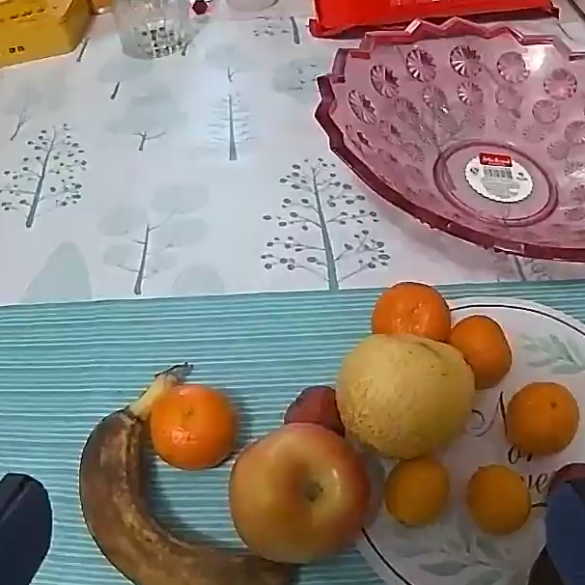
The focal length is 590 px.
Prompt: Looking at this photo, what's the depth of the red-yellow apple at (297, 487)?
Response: 249 mm.

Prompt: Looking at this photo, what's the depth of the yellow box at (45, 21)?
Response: 549 mm.

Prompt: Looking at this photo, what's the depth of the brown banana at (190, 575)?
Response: 250 mm.

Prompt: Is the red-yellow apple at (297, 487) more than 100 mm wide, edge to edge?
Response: No.

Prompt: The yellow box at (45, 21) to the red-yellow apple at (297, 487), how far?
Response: 562 mm.

